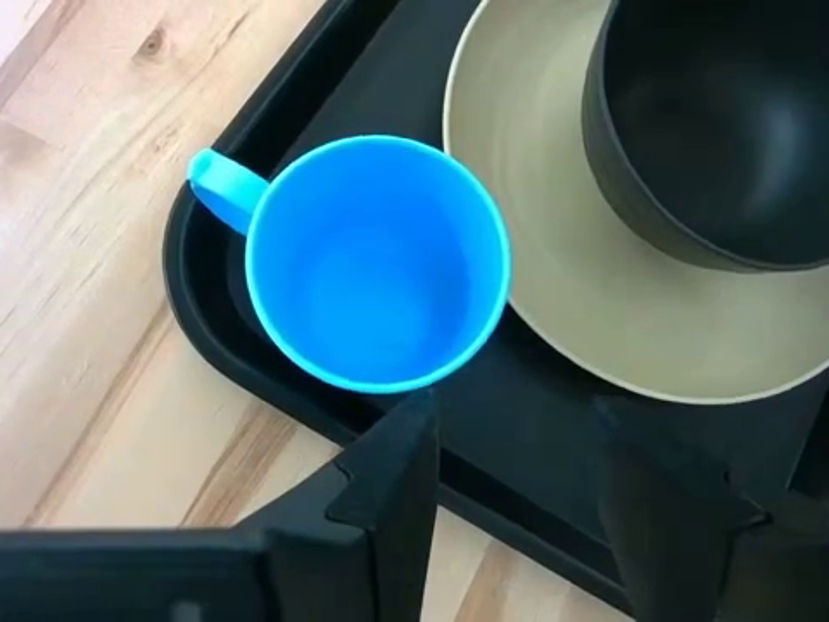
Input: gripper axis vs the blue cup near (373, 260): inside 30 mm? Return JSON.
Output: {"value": false}
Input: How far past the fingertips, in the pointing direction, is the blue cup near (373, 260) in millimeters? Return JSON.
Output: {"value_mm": 170}
